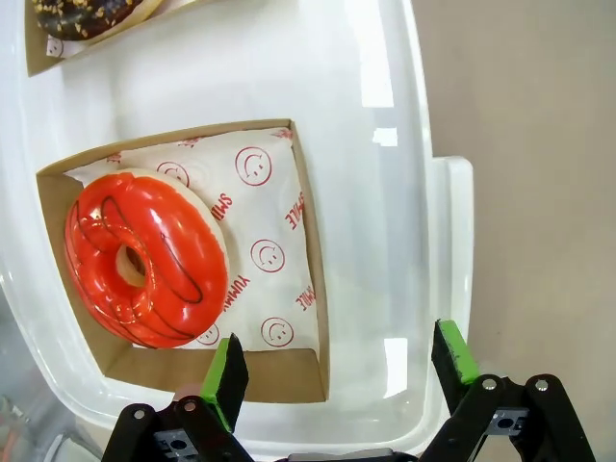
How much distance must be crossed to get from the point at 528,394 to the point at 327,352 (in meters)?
0.099

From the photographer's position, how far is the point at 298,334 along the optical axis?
0.589 ft

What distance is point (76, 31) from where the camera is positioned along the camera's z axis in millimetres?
113

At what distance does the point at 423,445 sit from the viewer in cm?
17.6

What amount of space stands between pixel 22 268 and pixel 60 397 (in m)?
0.115

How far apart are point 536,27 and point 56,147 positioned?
273 mm

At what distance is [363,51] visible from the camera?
134 mm

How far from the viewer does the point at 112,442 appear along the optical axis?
79mm

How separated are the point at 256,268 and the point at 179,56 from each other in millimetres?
111

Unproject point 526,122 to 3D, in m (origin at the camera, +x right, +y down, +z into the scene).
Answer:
(0.105, -0.054, 0.139)

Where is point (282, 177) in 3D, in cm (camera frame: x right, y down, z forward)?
(-1.1, -2.6, 15.4)

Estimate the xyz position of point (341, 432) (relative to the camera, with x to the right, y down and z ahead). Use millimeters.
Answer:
(21, 124, 194)

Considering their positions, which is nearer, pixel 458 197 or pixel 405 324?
pixel 458 197

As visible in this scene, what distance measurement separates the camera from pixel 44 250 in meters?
0.196

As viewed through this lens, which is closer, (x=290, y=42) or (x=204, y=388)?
(x=204, y=388)

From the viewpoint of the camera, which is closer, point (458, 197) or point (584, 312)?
point (458, 197)

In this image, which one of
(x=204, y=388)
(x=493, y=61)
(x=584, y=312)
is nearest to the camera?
(x=204, y=388)

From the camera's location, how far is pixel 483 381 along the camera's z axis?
96mm

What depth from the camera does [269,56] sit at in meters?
0.140

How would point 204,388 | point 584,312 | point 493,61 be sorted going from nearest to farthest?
1. point 204,388
2. point 493,61
3. point 584,312

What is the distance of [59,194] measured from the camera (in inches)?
5.99

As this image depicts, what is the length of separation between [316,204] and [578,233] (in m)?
0.147

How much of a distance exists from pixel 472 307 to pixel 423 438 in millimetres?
85
